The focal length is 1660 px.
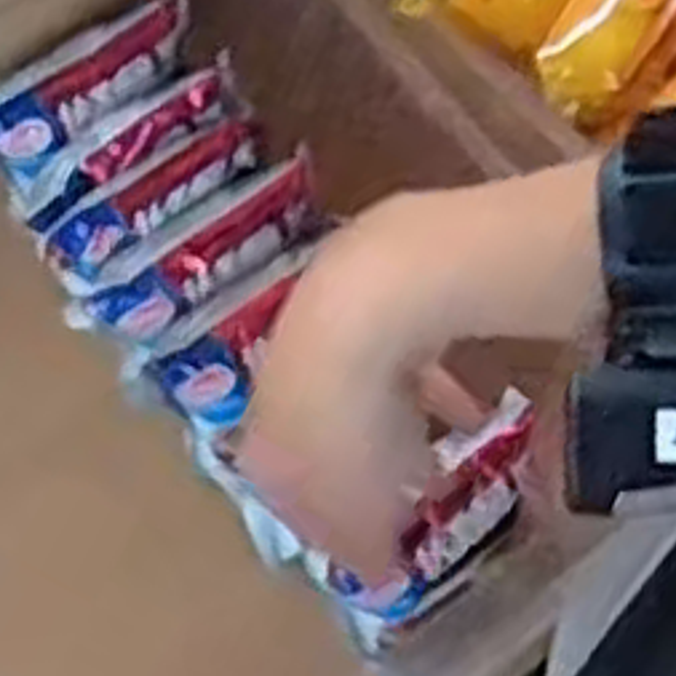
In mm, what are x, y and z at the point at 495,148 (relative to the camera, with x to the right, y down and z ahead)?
(52, -62, 541)

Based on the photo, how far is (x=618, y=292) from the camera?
406 millimetres

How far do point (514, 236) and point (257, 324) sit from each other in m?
0.180

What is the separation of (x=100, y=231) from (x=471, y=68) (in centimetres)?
15.2

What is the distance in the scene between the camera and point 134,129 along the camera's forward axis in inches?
24.13

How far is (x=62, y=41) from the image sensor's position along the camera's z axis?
2.036ft

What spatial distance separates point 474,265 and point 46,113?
0.255m

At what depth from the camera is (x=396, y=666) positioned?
61.1 cm

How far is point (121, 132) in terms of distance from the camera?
0.613m

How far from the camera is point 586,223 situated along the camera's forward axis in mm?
418

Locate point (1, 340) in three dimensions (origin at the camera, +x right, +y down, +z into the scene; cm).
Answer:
(-14.0, 0.1, 69.6)

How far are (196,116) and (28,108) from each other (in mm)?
65

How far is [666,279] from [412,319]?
0.067 metres

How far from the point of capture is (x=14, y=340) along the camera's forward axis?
698 millimetres

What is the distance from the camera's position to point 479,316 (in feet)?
1.408

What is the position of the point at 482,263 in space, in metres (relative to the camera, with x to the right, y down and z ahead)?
(0.037, -0.019, 0.425)

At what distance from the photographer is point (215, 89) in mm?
616
